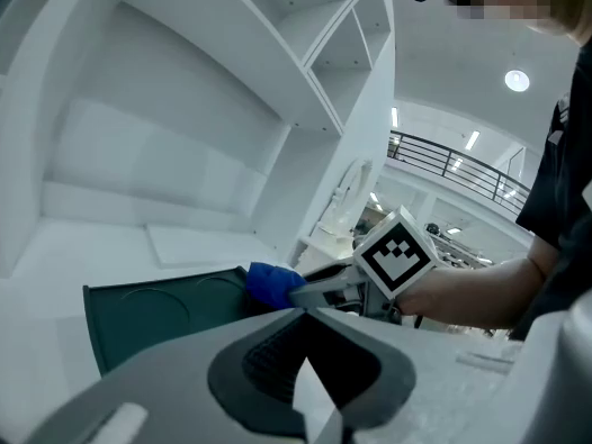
I'd like to know the width of the cloth near column 270, row 283. Reply in plain English. Answer: Maybe 6.6 cm.
